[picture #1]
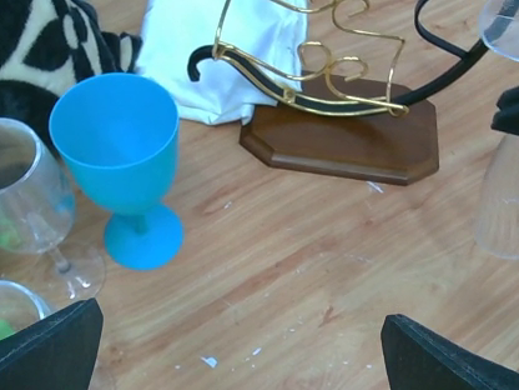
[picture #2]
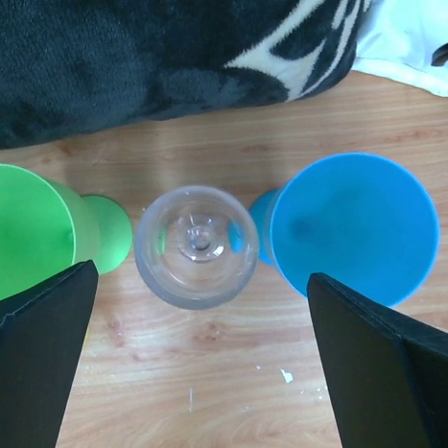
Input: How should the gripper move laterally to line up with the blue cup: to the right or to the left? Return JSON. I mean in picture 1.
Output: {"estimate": "left"}
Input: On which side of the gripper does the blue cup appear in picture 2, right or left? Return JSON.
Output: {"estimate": "right"}
